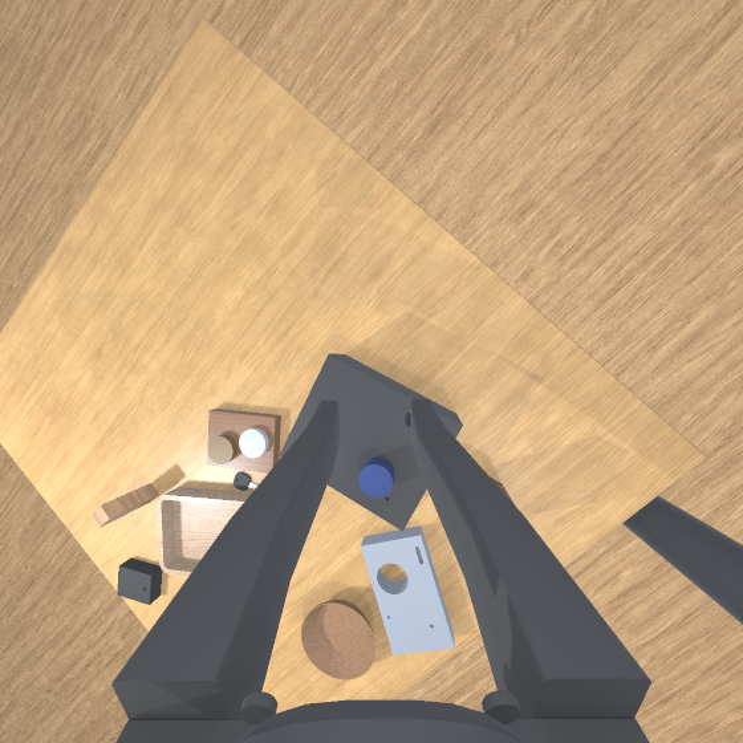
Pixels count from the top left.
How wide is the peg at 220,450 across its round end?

3.9 cm

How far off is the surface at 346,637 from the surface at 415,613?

11.5 cm

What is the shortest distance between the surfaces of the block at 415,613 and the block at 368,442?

3.3 cm

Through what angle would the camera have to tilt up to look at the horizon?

79 deg

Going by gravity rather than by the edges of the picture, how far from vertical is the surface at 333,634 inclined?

90 deg

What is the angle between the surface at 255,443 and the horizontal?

0 deg

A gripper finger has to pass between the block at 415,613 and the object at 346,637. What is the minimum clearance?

1.6 cm

